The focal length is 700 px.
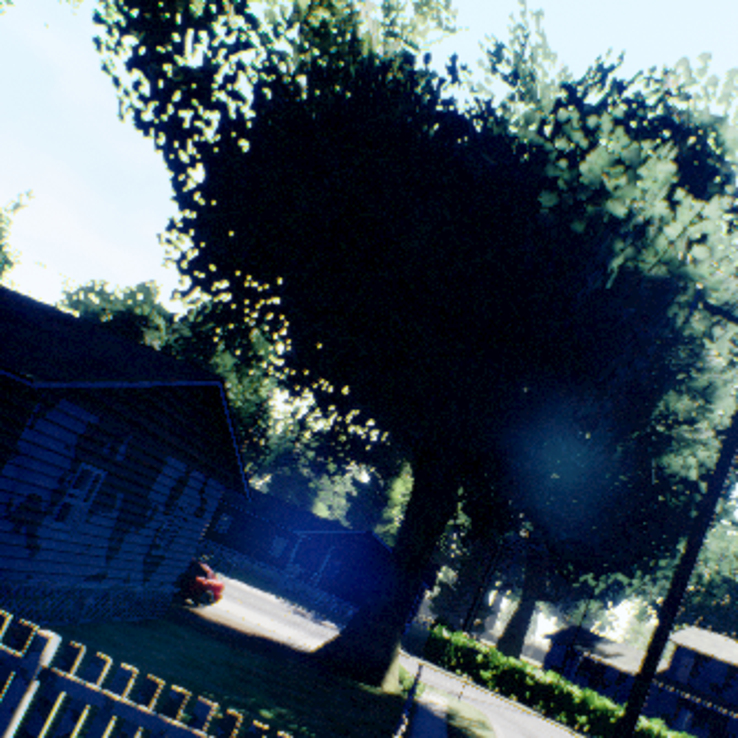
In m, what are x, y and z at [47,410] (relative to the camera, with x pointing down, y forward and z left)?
(0.86, 13.17, 5.52)

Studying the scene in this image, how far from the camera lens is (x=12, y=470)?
12769mm

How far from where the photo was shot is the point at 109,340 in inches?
686

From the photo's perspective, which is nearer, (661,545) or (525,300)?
(525,300)

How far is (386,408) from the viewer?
65.9 feet

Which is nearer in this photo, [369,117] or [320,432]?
[369,117]

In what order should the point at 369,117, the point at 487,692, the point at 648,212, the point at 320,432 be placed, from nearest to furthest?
the point at 648,212, the point at 369,117, the point at 320,432, the point at 487,692

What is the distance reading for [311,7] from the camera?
63.6 ft

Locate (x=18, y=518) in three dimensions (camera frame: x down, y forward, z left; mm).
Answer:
(2819, 13334, 6255)

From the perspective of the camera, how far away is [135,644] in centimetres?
1684

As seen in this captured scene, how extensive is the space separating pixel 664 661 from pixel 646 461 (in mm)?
41018

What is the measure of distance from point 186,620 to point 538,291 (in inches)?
610

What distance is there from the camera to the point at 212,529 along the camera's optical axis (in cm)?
5979

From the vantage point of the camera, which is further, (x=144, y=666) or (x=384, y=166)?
(x=384, y=166)

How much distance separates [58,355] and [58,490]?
2.60m

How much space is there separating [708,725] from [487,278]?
4305 centimetres

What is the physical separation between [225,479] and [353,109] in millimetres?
11067

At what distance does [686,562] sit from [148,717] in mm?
6637

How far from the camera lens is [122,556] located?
57.6ft

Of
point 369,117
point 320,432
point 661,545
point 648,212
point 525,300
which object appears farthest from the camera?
point 661,545

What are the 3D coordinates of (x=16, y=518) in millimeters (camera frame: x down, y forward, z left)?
(2805, 13274, 6264)

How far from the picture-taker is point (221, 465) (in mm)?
21569

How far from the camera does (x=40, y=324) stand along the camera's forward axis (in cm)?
1620
